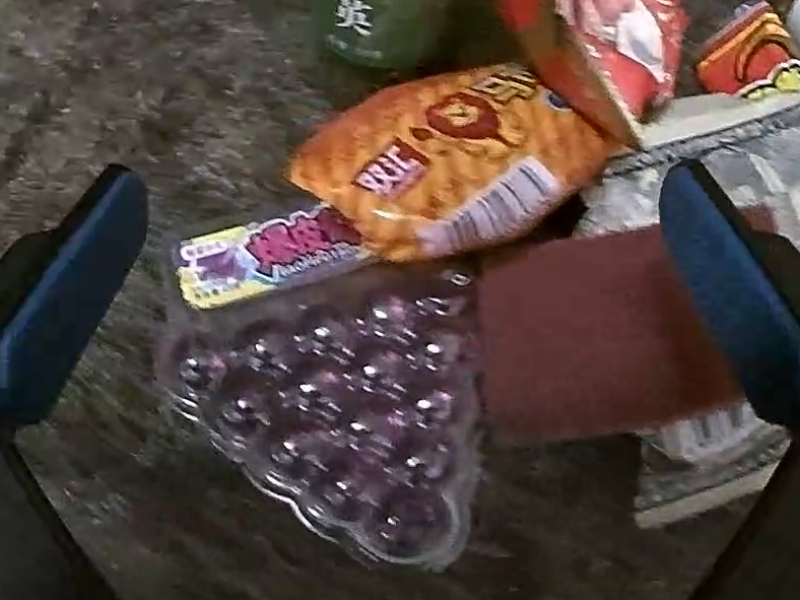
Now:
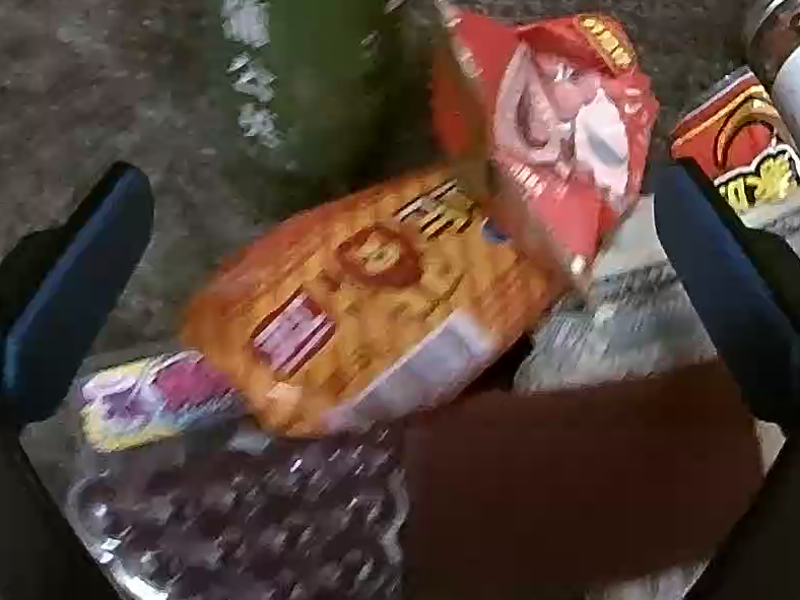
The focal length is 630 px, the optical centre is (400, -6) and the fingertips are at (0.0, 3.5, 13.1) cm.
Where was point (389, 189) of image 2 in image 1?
[463, 73]
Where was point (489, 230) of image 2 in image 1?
[551, 100]
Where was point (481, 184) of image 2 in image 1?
[551, 46]
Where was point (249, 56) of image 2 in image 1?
out of view
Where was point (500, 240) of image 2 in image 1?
[560, 107]
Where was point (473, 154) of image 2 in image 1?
[540, 27]
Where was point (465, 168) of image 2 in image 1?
[532, 40]
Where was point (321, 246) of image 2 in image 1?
[411, 108]
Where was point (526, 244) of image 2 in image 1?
[587, 99]
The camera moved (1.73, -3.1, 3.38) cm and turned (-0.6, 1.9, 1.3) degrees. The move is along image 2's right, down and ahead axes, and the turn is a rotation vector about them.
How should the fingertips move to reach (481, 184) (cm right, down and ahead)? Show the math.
Same point in image 1: (551, 46)
Lens distortion: small
Corrected for the turn = (551, 46) rotated by (0.6, -1.9, -1.3) degrees = (530, 36)
Shift in y = 36 - 184 = -148 px
Pixels from centre = 36 - (-6) = 42 px
Depth = (focal length * move down - pixels from centre * move ahead) / shift = (630 * (-3.1) - 42 * 3.38) / (-148) = (-1953 - 141.96) / (-148) = -2094.96 / (-148) = 14.2 cm
Right of the camera: about 1.9 cm
Down from the camera: about 4.4 cm
From the fingertips = (right, down, depth) - fingertips = (1.9, 4.4, 14.2) - (0.0, 3.5, 13.1) = (1.9, 0.9, 1.1) cm
Would the fingertips close on that exact spot? maybe
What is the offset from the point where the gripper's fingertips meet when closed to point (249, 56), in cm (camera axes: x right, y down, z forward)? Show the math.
Same point in image 1: out of view, so can't triangulate
Estimated depth: about 15.4 cm
Right of the camera = (x - centre x) * depth / focal length = (249 - 400) * 15.4 / 630 = -3.7 cm
Down from the camera = (y - centre y) * depth / focal length = (56 - (-6)) * 15.4 / 630 = 1.5 cm
From the fingertips = (right, down, depth) - fingertips = (-3.7, 1.5, 15.4) - (0.0, 3.5, 13.1) = (-3.7, -2.0, 2.3) cm
Would the fingertips close on that exact spot? no
